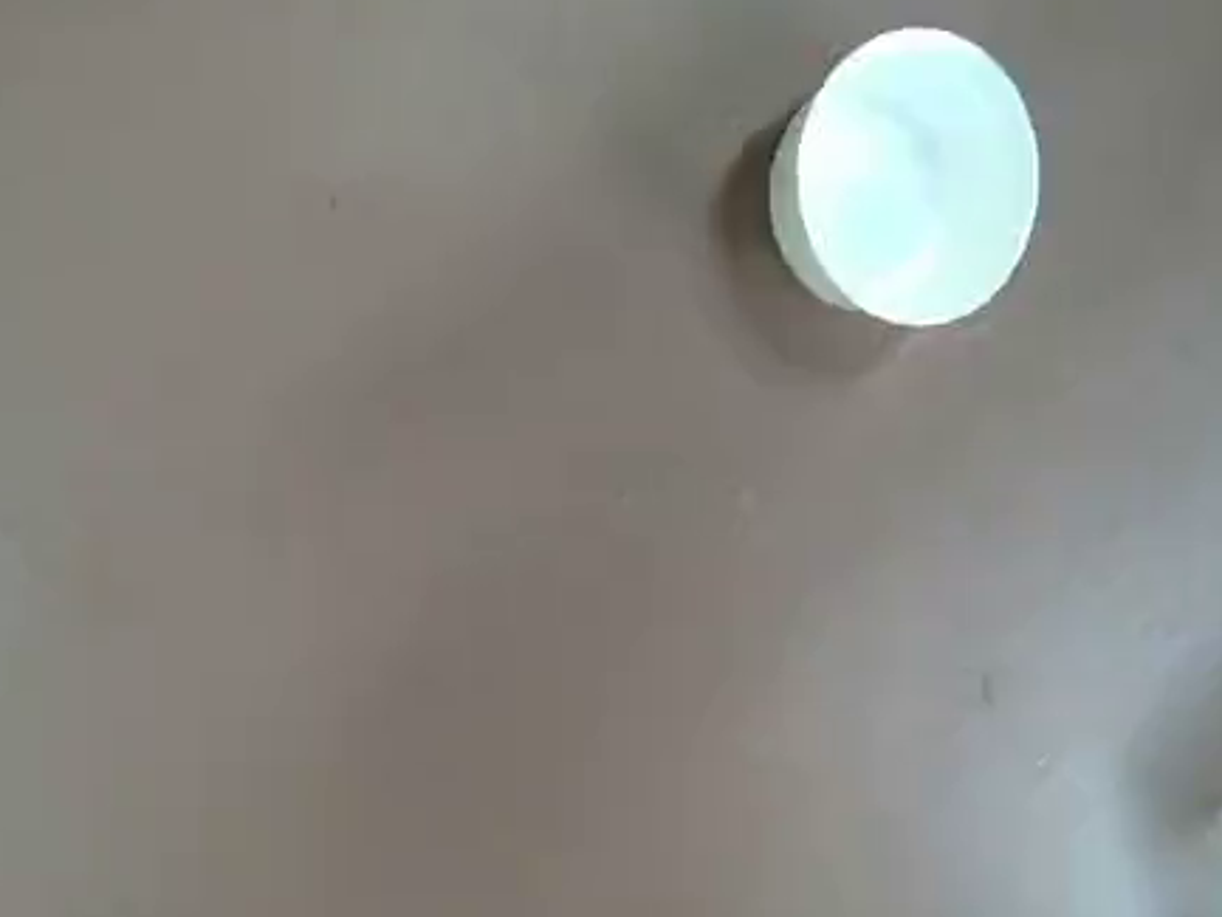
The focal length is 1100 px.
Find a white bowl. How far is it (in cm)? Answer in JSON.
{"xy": [901, 193], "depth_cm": 49.9}
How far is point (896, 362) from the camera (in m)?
0.521
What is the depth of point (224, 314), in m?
0.431
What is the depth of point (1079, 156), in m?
0.531
